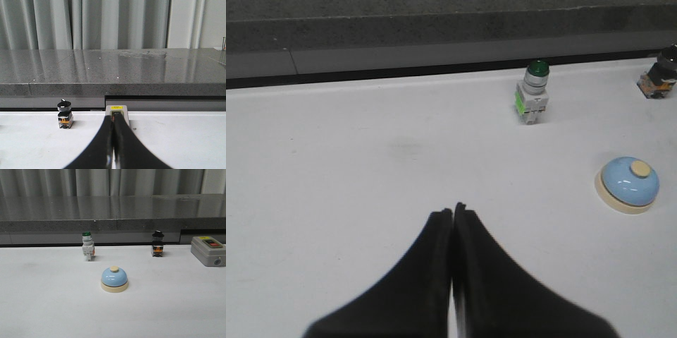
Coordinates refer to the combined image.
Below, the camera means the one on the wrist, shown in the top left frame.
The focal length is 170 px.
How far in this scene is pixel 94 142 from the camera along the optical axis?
0.079 metres

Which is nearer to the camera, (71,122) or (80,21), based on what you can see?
(71,122)

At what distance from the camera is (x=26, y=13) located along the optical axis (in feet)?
3.449

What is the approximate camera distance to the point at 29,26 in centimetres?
108.1

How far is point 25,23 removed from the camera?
1.087 meters

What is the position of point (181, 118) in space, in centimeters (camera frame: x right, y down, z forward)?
(20.0, 11.0, 49.9)

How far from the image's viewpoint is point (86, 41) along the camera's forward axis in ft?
3.605

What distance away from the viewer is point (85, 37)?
108.2 centimetres

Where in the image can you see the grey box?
[116, 111]

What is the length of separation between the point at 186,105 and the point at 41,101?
0.452 meters

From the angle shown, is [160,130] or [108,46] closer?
[160,130]

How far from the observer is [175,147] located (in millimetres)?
389

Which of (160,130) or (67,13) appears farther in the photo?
(67,13)

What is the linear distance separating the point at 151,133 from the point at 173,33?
2.647 ft

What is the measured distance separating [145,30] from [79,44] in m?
0.424

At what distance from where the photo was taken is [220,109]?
53.4 cm

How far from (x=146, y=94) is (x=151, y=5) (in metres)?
0.737

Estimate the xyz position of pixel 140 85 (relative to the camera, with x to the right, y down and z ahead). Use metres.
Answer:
(0.083, 0.015, 0.504)
